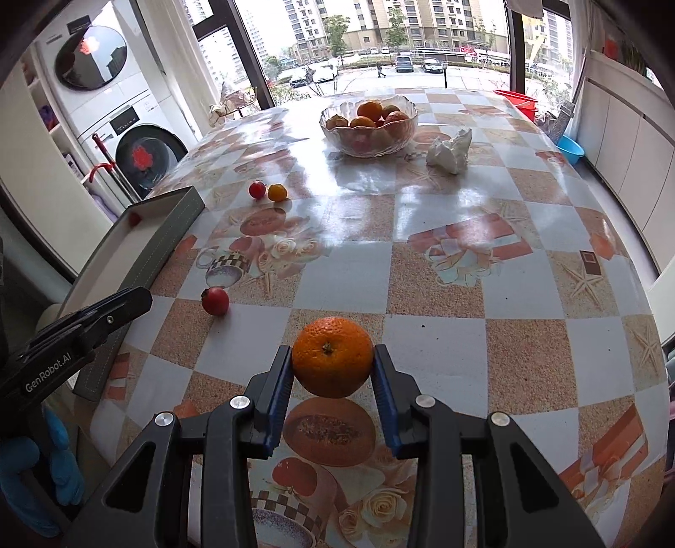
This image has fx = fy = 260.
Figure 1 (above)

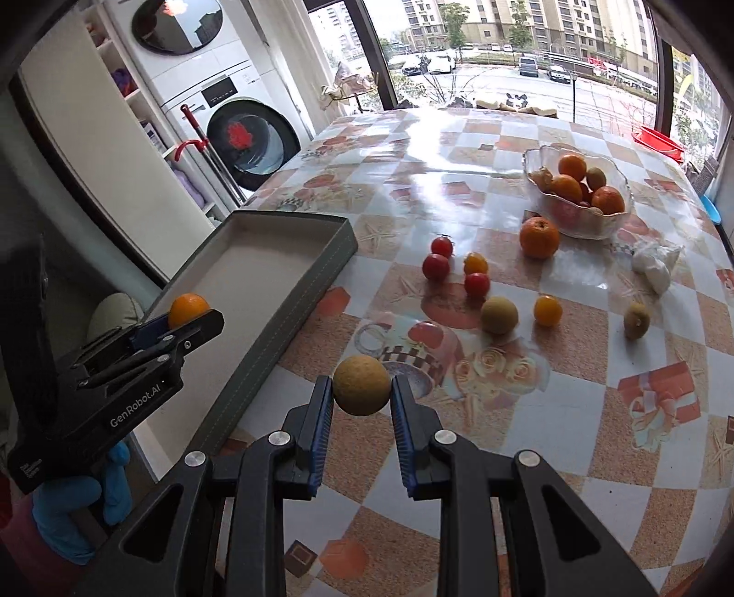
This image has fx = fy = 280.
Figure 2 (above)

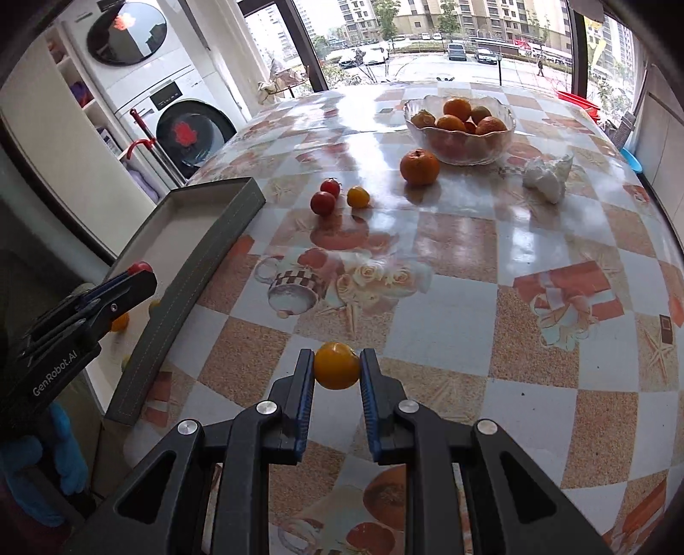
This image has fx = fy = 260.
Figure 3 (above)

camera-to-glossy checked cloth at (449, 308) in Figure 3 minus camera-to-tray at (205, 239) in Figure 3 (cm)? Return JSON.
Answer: {"answer_cm": -7.0}
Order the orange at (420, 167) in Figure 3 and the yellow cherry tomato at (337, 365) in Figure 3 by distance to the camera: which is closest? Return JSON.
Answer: {"answer": "yellow cherry tomato"}
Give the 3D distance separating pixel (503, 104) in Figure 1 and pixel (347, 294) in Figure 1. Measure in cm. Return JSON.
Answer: {"answer_cm": 52.1}
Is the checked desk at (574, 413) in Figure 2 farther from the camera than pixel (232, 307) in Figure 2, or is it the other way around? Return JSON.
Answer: {"answer": "pixel (232, 307) in Figure 2"}
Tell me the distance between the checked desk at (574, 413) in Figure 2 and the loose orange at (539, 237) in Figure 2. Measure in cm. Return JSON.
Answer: {"answer_cm": 13.7}
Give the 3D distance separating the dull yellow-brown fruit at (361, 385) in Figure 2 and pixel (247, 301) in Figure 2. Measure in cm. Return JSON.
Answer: {"answer_cm": 21.3}
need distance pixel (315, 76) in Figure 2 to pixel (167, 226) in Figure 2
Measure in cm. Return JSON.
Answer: {"answer_cm": 121.8}
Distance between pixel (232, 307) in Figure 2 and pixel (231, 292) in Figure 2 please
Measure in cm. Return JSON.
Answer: {"answer_cm": 2.5}
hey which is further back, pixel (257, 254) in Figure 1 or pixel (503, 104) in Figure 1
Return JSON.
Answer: {"answer": "pixel (503, 104) in Figure 1"}
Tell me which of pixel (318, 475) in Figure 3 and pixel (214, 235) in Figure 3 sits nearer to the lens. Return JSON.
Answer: {"answer": "pixel (318, 475) in Figure 3"}
